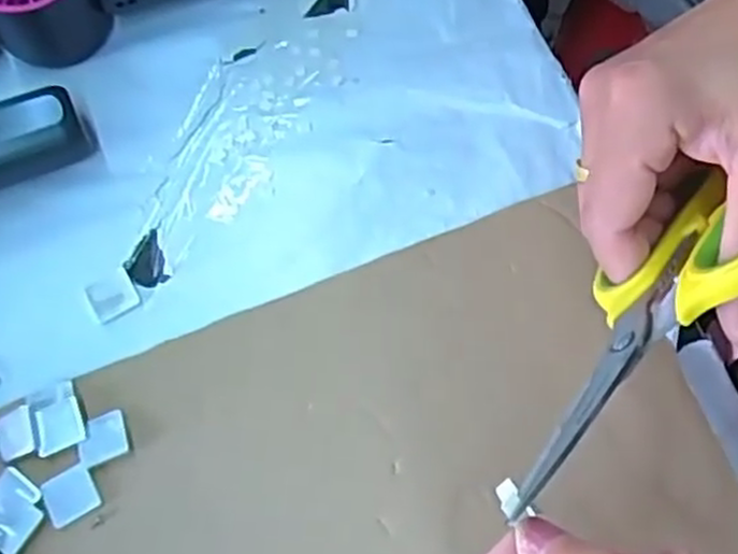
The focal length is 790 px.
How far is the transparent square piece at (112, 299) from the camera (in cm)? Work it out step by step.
Opposite edges: (90, 309), (134, 284)
Actual span ≈ 2.3 cm
Span in the image = √((134 − 90)² + (309 − 284)²) = 51 px
Depth = focal length × actual span / span in the image = 790 × 2.3 / 51 = 35.6 cm
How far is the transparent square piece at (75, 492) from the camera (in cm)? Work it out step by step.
Opposite edges: (45, 509), (95, 483)
Actual span ≈ 2.3 cm
Span in the image = √((95 − 45)² + (509 − 483)²) = 56 px
Depth = focal length × actual span / span in the image = 790 × 2.3 / 56 = 32.4 cm
